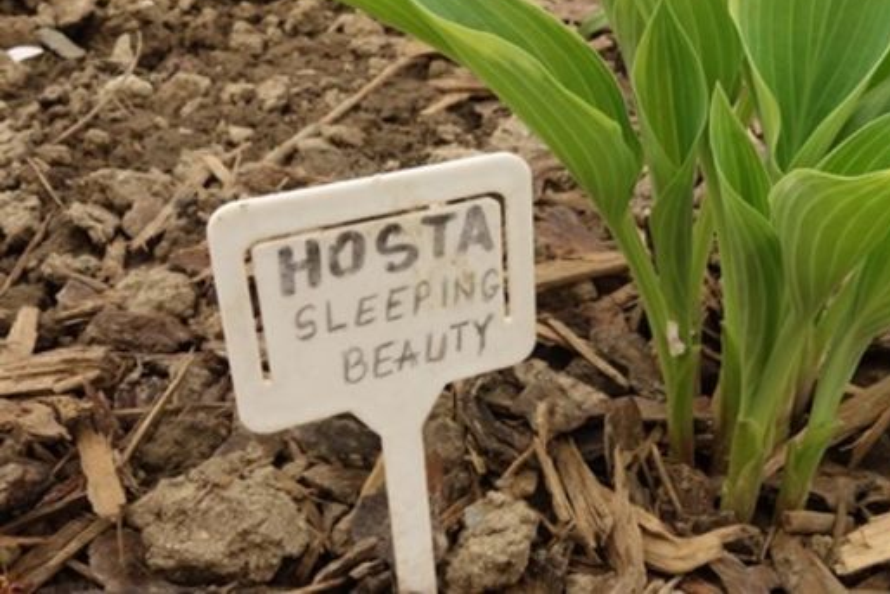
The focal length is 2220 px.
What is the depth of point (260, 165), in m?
0.62
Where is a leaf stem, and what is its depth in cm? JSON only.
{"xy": [662, 336], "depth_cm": 51.1}
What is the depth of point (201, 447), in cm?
52.2
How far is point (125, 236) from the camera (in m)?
0.59
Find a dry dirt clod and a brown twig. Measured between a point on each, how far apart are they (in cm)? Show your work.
Dry dirt clod: at (220, 527), depth ≈ 49.3 cm
Brown twig: at (154, 411), depth ≈ 52.7 cm
Gap in the image plane ≈ 3.2 cm
Depth gap = 52.7 - 49.3 = 3.4 cm
Straight-line distance = √(gap in the image plane² + depth gap²) = √(3.2² + 3.4²) = 4.7 cm
